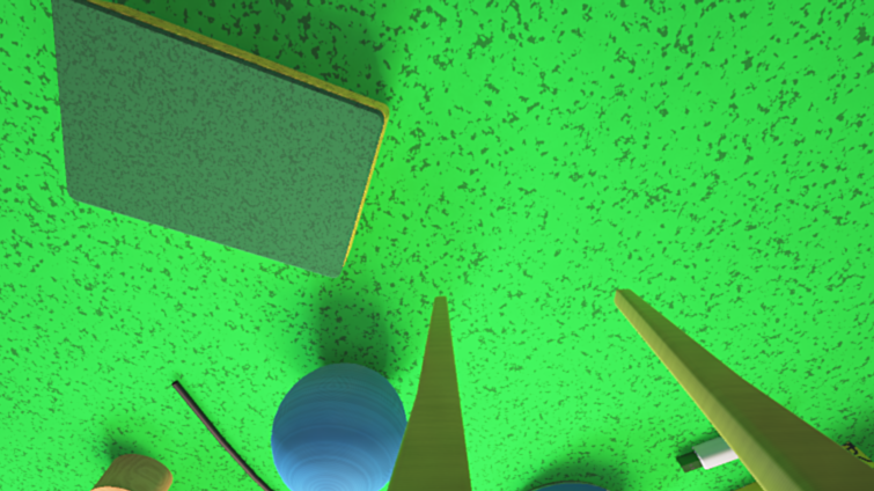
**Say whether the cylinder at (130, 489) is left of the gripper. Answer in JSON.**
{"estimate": true}

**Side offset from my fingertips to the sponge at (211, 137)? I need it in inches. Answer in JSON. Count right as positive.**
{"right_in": -4.3}

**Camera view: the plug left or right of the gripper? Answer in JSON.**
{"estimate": "right"}

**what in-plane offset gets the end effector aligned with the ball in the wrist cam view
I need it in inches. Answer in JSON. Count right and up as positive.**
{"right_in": -2.9, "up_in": -2.6}

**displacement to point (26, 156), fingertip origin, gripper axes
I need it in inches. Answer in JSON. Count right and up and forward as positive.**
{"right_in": -8.1, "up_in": 1.5, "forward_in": 2.2}

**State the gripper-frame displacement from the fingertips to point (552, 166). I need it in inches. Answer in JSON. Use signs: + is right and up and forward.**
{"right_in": 0.7, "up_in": 1.3, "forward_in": 2.1}

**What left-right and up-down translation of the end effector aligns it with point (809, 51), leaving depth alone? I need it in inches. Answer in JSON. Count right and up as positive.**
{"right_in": 4.2, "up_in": 3.0}

